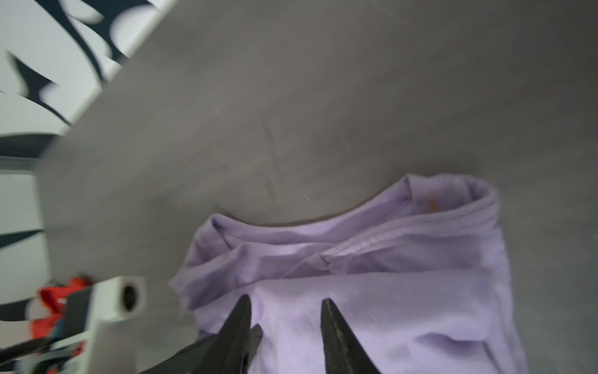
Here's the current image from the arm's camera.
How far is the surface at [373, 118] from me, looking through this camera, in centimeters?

14.8 cm.

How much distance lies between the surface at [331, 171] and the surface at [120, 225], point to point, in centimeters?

32.4 cm.

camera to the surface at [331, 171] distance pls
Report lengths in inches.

6.4 in.

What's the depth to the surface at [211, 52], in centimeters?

21.9 cm.

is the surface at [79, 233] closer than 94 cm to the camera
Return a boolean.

True

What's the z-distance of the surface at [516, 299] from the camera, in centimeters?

11.6 cm.

